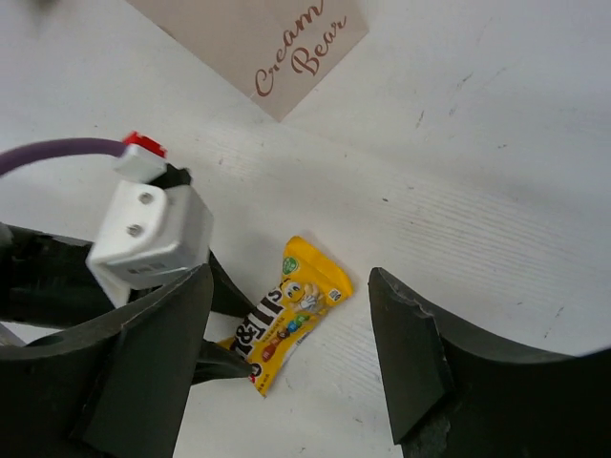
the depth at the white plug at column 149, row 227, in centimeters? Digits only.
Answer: 16.6
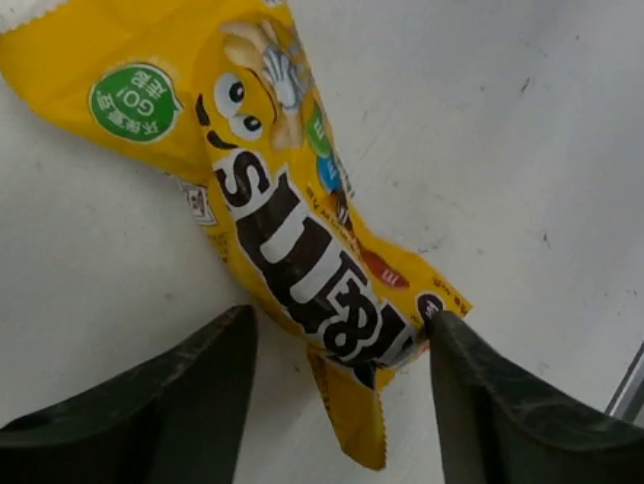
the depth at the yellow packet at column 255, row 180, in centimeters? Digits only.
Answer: 12.0
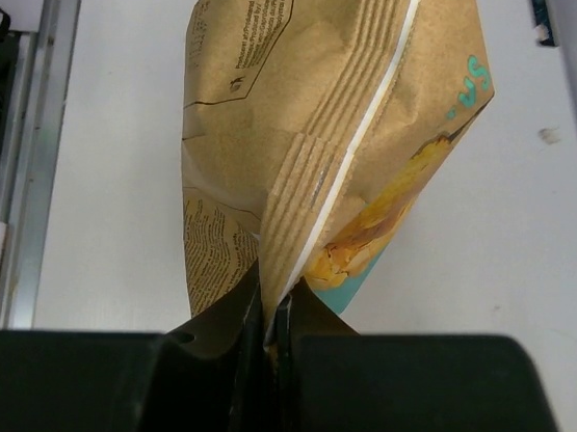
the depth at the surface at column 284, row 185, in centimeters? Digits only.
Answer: 9.6
